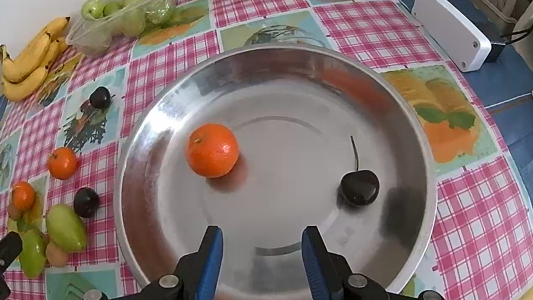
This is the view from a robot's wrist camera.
Before I do anything, I need to know how wide the orange mandarin at (213, 150) is. (in centimeters)

About 4.1 centimeters.

what's the real distance the steel bowl at (399, 114) to the dark cherry at (359, 186)
(in centimeters)

About 6.6 centimeters.

Depth reading at the steel bowl at (399, 114)? (in centimeters)

About 17.1 centimeters.

